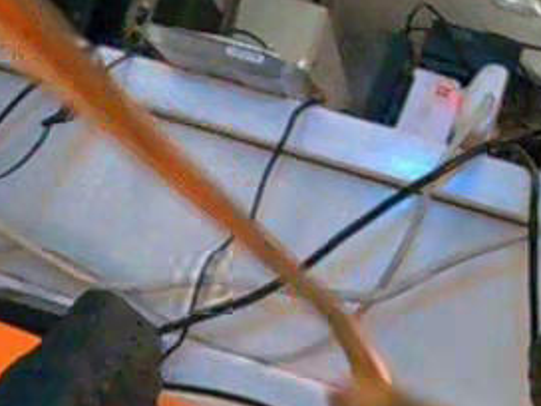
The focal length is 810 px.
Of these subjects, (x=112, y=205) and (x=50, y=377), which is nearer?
(x=50, y=377)

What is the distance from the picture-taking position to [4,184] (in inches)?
25.69

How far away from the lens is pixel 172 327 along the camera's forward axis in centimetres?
55.8

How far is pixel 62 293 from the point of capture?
2.049ft

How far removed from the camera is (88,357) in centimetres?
8.4

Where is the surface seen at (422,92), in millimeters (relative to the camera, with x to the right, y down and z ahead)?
(122, -88, 648)

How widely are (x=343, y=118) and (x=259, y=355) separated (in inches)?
7.44

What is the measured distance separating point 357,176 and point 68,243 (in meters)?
0.23

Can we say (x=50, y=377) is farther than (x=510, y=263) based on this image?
No

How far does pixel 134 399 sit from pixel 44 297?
1.837 feet

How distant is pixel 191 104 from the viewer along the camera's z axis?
0.62 metres

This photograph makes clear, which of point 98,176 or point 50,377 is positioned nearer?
point 50,377

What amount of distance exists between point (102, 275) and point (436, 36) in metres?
0.33

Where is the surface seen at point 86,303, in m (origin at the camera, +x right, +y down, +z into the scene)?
(-0.023, 0.012, 0.098)

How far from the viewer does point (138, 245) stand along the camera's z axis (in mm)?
626

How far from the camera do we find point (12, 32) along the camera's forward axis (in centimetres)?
8.3

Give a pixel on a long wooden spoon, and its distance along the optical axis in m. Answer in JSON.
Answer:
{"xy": [134, 126], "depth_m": 0.098}

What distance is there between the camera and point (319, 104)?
0.61 meters
